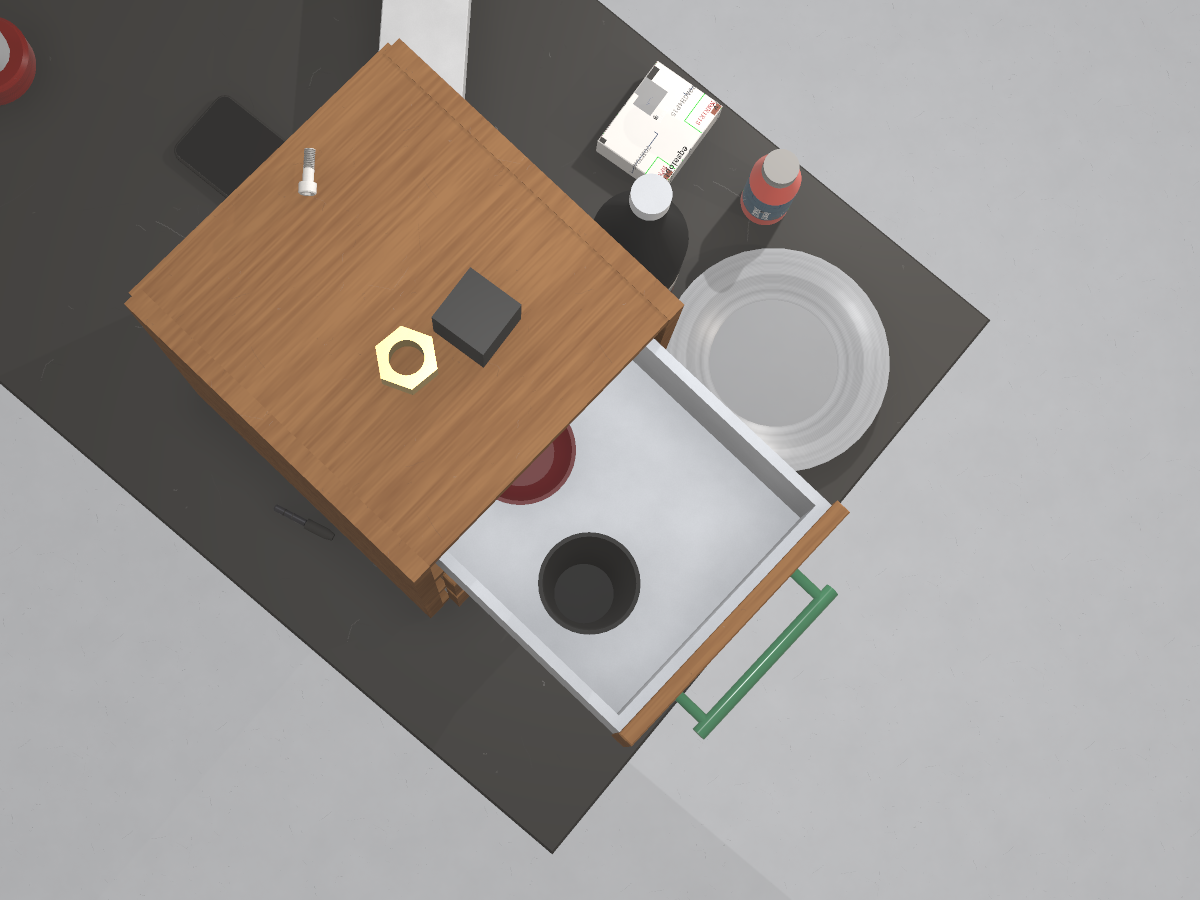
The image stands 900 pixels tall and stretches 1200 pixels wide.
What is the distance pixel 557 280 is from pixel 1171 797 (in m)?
1.508

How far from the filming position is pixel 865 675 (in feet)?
8.214

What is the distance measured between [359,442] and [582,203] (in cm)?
45.9

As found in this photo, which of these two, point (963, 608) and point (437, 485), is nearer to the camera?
point (437, 485)

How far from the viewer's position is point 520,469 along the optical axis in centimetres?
131.0

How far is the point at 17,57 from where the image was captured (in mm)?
1645

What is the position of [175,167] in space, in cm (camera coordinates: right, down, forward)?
(-36.8, -24.5, 167.3)

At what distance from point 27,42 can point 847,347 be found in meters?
0.752

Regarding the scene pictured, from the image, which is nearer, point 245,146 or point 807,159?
point 245,146

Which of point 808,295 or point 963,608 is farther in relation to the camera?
point 963,608

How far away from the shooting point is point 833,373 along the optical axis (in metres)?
1.671

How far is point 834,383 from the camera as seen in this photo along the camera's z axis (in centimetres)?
166.9

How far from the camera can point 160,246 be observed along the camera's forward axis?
1661 millimetres

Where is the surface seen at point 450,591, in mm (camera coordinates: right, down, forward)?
(-118, 112, 1524)

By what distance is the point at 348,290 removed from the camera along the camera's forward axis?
52.09 inches

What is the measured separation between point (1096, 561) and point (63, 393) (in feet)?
4.740

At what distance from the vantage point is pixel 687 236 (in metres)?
1.492

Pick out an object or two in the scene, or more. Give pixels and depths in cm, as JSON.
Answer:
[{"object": "block", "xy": [476, 317], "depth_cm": 128.1}, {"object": "nut", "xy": [398, 342], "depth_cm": 130.0}]
